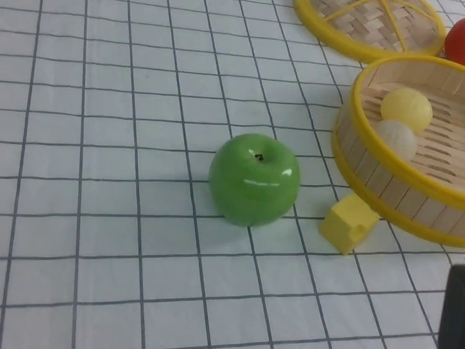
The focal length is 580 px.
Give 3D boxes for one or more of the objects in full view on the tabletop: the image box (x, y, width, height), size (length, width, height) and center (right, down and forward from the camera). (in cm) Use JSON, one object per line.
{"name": "green apple", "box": [208, 134, 92, 92], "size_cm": [7.5, 5.4, 7.1], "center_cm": [1.5, 1.3, 50.4]}
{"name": "yellow cube", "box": [319, 193, 61, 62], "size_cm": [3.7, 3.3, 3.9], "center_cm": [10.4, 4.8, 52.2]}

